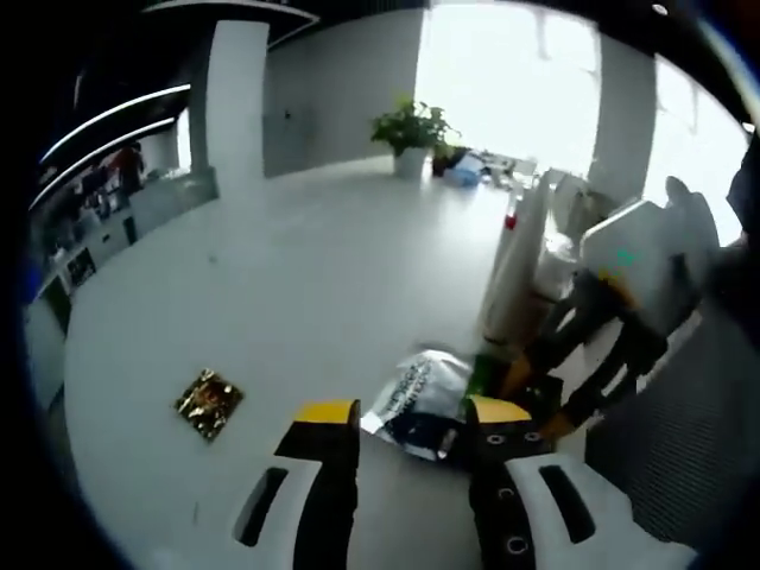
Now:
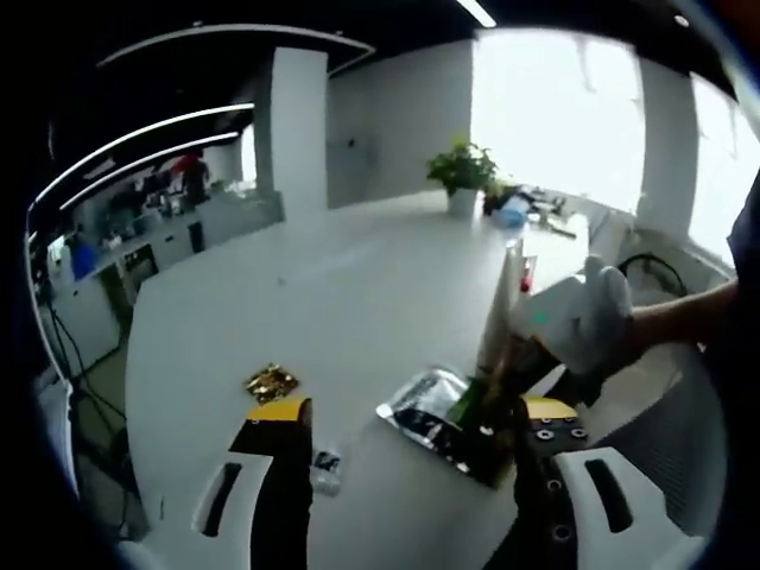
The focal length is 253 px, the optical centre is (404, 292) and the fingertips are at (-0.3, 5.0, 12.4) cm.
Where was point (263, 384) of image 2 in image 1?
[197, 402]
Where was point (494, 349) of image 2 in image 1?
[510, 315]
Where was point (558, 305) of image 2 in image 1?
[641, 238]
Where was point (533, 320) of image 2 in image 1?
[617, 258]
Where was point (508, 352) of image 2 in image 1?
[531, 315]
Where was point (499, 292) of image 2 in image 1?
[523, 241]
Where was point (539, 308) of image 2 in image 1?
[616, 243]
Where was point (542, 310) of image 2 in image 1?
[622, 246]
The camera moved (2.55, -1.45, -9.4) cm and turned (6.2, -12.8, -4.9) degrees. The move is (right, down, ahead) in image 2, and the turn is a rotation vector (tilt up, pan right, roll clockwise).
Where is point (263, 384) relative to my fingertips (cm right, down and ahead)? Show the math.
Same point in image 1: (197, 402)
Lens distortion: too large to triangulate
Estimated depth ≈ 28.6 cm
Right of the camera ≈ -19.1 cm
Down from the camera ≈ 12.3 cm
Offset = (right, down, depth) - fingertips = (-19.1, 12.3, 28.6) - (-0.3, 5.0, 12.4) = (-18.8, 7.3, 16.2) cm
Would the fingertips close on that exact spot? no
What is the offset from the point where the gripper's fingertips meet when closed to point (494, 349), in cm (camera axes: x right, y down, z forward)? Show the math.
Same point in image 1: (510, 315)
Lens distortion: small
Without the rotation = (510, 315) rotated by (-6.2, 12.8, 4.9) degrees = (584, 361)
Shift in x = 584 - 494 = 90 px
Pixels from centre = 584 - 404 = 180 px
Depth = (focal length × move right - pixels from centre × move ahead) / shift = (253 × 2.55 - 180 × (-9.4)) / 90 = (645.15 - (-1692)) / 90 = 2337.15 / 90 = 26.0 cm
Right of the camera ≈ 9.9 cm
Down from the camera ≈ 6.2 cm
Offset = (right, down, depth) - fingertips = (9.9, 6.2, 26.0) - (-0.3, 5.0, 12.4) = (10.2, 1.2, 13.6) cm
Would the fingertips close on that exact spot? no
